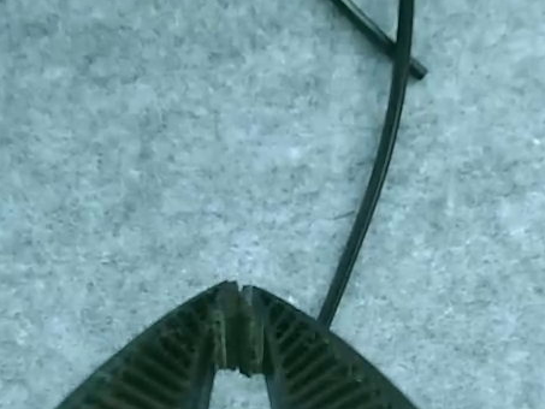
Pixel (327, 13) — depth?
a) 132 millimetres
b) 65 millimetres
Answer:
a
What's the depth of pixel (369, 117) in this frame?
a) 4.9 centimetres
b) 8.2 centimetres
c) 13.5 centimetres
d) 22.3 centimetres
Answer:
c
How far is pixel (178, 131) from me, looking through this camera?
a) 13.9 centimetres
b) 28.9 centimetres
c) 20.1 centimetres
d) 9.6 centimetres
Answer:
a
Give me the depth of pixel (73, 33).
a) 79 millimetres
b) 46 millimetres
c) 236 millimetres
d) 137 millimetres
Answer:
d
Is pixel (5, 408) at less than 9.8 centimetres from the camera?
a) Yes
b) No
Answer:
b
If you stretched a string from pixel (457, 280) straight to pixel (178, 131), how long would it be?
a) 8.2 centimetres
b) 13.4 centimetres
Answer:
a
